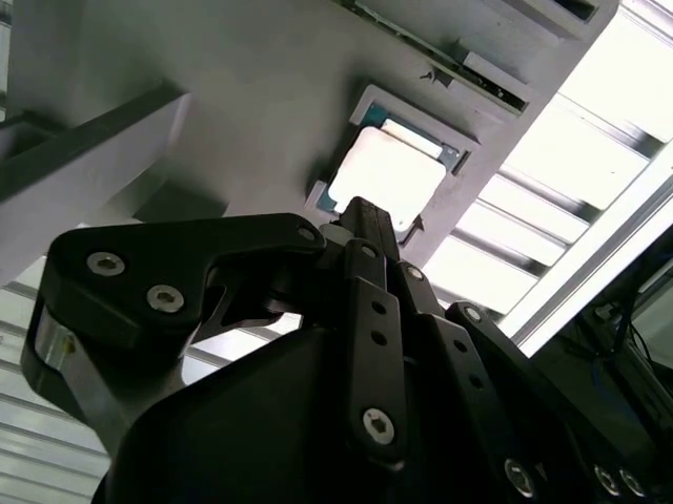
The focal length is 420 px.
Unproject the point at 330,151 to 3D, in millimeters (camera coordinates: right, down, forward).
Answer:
(-2, -46, 197)

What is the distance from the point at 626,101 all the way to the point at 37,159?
0.23 metres

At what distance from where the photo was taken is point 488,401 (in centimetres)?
8.1

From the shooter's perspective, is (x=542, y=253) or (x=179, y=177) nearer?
(x=179, y=177)

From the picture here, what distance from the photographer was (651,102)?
0.607 ft

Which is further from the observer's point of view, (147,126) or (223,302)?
(147,126)

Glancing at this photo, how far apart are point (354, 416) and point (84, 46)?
195 mm

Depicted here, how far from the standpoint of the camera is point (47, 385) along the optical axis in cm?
8.3

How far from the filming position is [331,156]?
198 mm

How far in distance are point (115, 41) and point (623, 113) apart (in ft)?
0.75

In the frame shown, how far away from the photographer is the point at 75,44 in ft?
0.58

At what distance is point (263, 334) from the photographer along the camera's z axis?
0.897ft

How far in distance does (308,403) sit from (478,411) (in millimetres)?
32

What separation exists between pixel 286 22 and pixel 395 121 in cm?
6.0

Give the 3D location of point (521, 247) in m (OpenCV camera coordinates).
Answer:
(0.102, -0.001, 0.228)

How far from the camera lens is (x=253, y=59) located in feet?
0.58

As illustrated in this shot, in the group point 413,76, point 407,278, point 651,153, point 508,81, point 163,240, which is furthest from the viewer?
point 651,153

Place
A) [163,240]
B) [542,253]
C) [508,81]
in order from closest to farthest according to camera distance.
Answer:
[163,240] → [508,81] → [542,253]

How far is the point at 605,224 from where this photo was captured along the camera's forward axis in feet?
0.72

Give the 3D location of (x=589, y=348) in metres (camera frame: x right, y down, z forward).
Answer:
(0.604, 0.237, 0.981)

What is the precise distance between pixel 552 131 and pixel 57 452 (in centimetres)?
43.8

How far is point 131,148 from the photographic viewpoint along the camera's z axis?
152mm

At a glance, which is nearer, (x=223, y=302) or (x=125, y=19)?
(x=223, y=302)
